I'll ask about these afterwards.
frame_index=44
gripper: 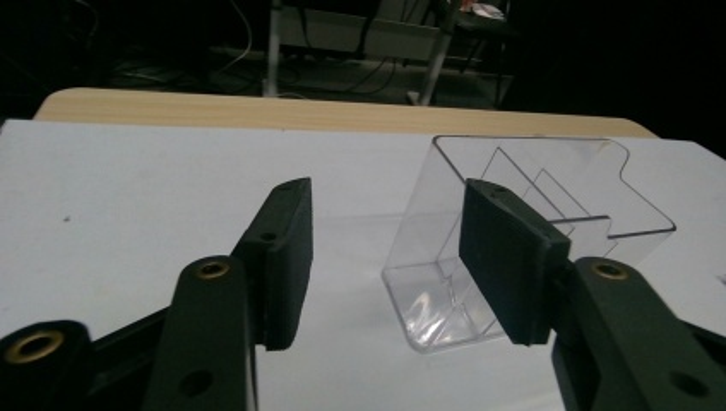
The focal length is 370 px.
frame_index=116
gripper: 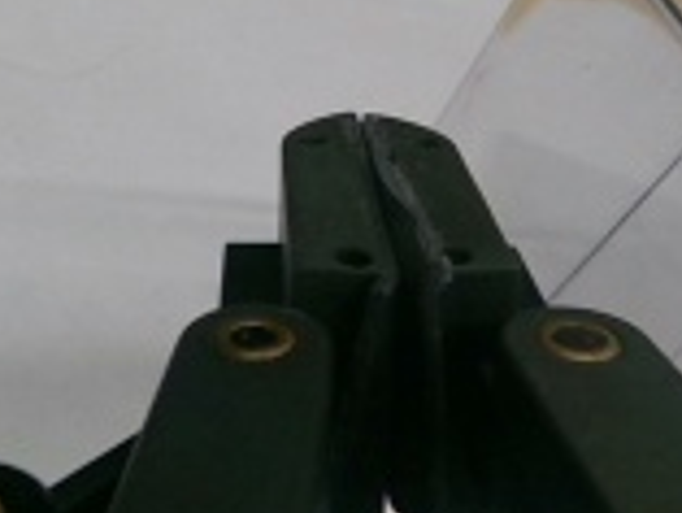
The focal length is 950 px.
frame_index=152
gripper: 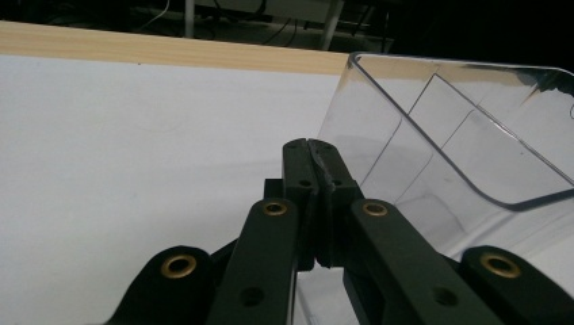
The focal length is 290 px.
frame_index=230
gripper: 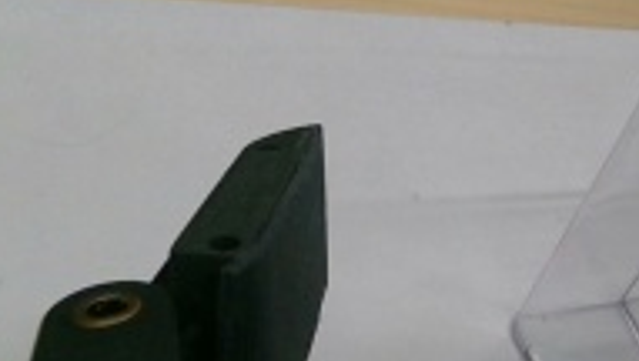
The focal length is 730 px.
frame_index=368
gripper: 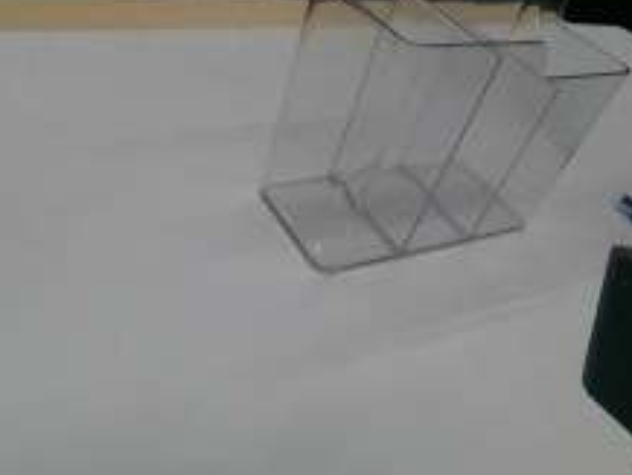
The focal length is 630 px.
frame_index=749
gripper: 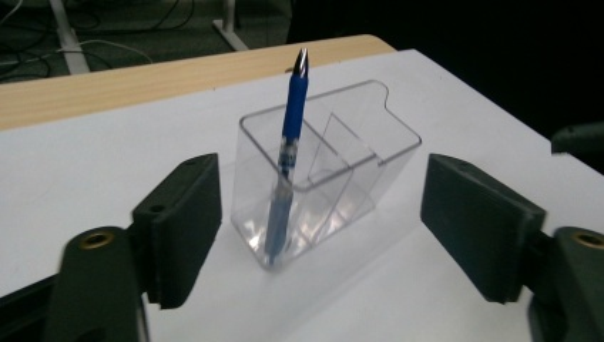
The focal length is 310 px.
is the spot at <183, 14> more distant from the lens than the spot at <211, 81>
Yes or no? Yes
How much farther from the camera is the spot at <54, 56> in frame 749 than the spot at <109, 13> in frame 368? 848mm
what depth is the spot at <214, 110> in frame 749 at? About 334mm
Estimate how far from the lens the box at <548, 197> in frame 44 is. About 226mm
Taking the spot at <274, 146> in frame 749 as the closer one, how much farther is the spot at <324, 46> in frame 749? About 322mm
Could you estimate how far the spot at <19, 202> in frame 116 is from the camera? About 172mm
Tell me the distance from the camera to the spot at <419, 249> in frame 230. About 228mm
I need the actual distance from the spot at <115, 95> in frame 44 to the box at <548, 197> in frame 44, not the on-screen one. About 409mm
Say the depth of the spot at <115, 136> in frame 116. About 192mm
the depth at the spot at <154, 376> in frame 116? About 161mm
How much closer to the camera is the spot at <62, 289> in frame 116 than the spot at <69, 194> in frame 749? 73mm
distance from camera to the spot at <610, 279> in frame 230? About 165mm
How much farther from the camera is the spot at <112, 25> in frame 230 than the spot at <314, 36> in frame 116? 42mm
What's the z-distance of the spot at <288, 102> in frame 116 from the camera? About 222mm
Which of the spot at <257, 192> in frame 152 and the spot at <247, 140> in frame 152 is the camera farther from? The spot at <247, 140> in frame 152
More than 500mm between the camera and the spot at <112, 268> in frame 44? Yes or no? No
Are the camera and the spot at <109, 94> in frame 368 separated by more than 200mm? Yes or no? Yes
